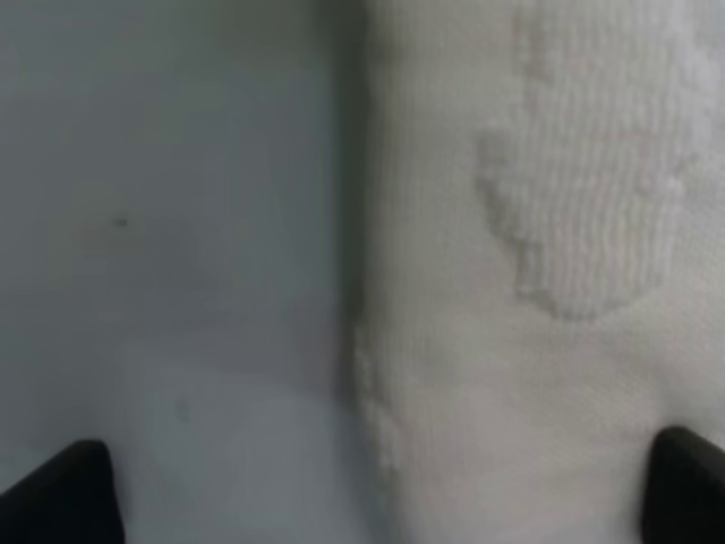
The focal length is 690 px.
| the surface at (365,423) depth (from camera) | 4 inches. |
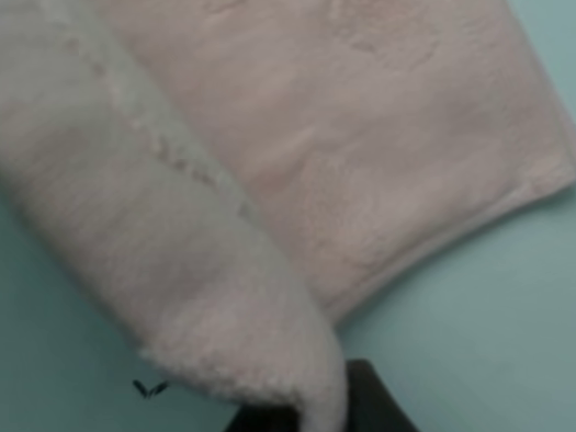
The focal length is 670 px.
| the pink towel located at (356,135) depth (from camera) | 8 inches. |
